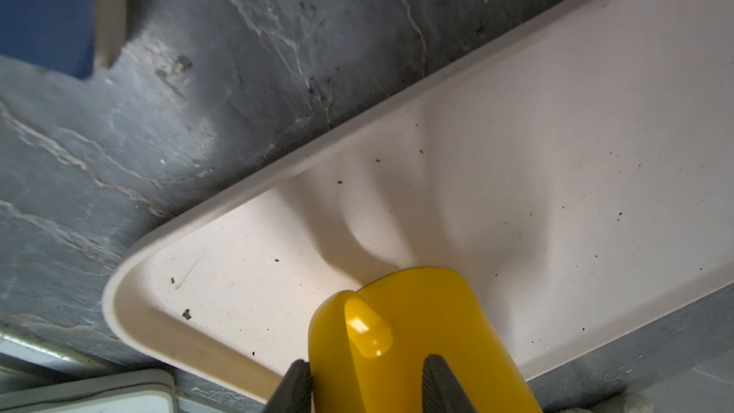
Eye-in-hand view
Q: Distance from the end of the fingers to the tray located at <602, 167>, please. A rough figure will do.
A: 5 in
